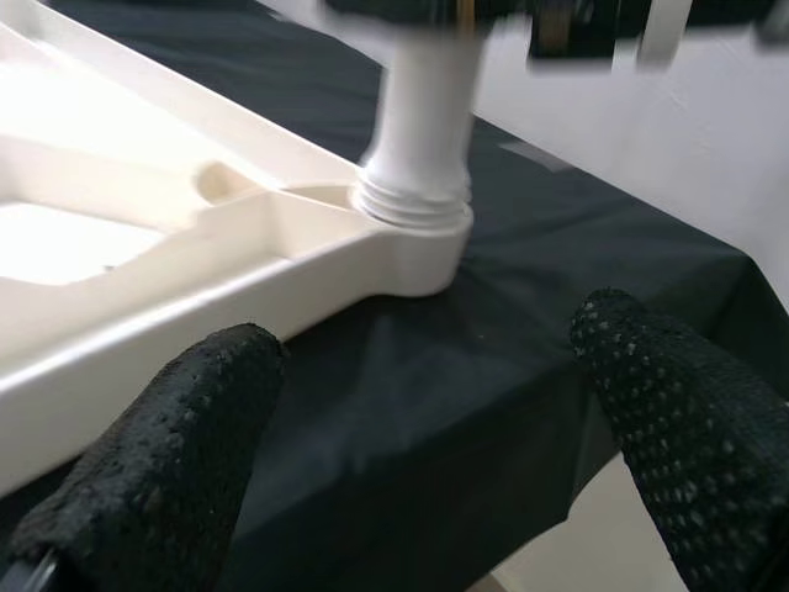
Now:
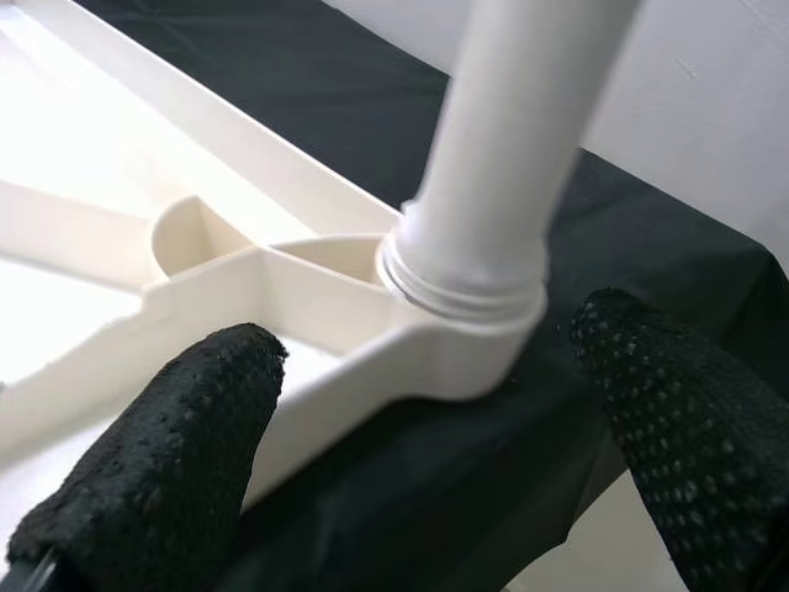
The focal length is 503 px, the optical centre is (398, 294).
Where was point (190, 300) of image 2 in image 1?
[219, 225]
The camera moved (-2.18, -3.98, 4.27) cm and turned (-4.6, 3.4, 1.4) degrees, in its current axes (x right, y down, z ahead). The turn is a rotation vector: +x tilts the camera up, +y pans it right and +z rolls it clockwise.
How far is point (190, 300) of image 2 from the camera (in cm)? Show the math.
In image 1: (219, 225)
Lens distortion: small
With the camera's turn undone = (219, 225) rotated by (4.6, -3.4, -1.4) degrees = (180, 186)
Shift in y = 186 - 300 = -114 px
Pixels from centre = 186 - 294 = -108 px
Depth = (focal length * move down - pixels from centre * move ahead) / shift = (503 * (-3.98) - (-108) * 4.27) / (-114) = (-2001.94 - (-461.16)) / (-114) = -1540.78 / (-114) = 13.5 cm
